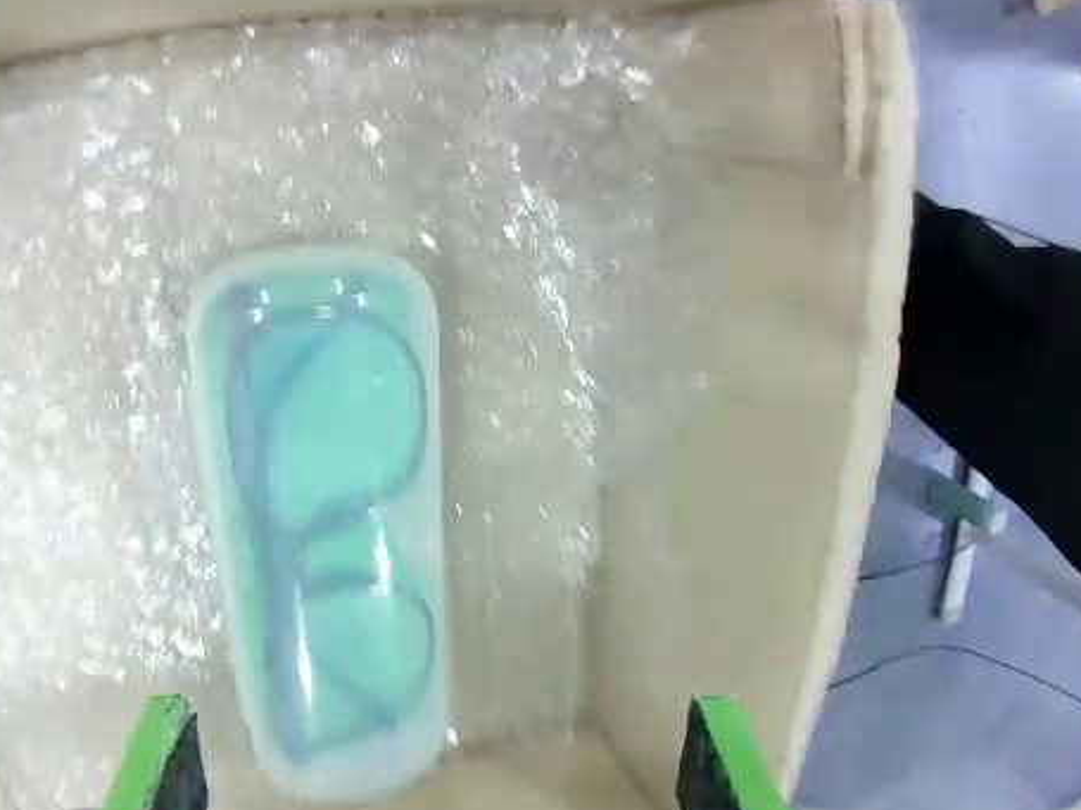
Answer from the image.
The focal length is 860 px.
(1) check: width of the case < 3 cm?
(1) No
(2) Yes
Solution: (1) No
